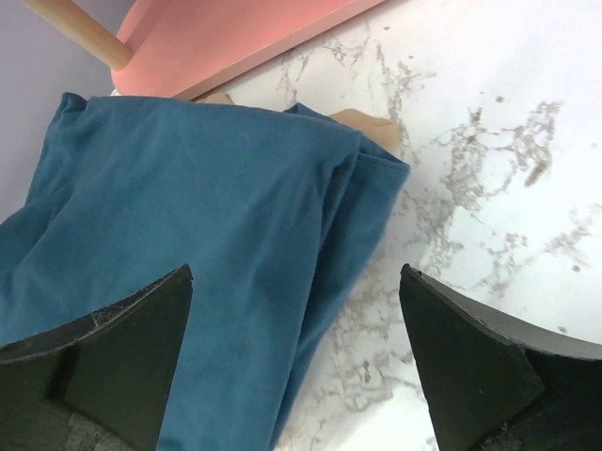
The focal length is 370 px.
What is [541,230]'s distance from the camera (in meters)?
0.230

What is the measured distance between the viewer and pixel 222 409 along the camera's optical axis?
0.586ft

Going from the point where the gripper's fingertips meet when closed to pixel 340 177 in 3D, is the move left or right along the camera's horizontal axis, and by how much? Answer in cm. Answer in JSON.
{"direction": "right", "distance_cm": 2.3}

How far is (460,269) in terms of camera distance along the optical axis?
9.60 inches

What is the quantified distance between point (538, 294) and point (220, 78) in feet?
1.043

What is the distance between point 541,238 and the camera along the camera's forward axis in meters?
0.229

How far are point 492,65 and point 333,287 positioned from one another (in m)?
0.210

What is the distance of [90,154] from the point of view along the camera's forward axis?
0.236m

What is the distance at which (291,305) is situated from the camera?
0.600 feet

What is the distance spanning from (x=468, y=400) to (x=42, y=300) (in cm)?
24.1

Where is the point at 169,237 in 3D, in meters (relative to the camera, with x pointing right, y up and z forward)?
(-0.072, -0.006, 0.204)

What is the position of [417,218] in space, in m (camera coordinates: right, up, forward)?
(0.085, 0.006, 0.264)

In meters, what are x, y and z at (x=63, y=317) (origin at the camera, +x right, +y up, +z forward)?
(-0.143, -0.055, 0.220)

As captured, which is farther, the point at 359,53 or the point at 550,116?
the point at 359,53

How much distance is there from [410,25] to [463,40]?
0.156 feet

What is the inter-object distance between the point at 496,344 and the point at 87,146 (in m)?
0.255

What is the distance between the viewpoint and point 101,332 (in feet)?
0.279

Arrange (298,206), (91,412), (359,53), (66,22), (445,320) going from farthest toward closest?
1. (66,22)
2. (359,53)
3. (298,206)
4. (445,320)
5. (91,412)

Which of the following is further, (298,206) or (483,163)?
(483,163)

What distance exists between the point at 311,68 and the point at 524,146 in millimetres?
191

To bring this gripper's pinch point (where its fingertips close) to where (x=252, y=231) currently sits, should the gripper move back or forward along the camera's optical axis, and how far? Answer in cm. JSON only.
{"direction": "forward", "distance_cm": 3.7}

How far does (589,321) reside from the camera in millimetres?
209

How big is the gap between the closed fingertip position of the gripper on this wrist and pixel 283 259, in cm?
3.6

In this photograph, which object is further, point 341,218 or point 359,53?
point 359,53

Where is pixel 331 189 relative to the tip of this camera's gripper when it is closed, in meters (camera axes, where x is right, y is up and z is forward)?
(0.018, 0.040, 0.039)

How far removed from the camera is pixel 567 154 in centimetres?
23.4

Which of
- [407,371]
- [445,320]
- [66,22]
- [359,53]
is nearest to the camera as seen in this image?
[445,320]
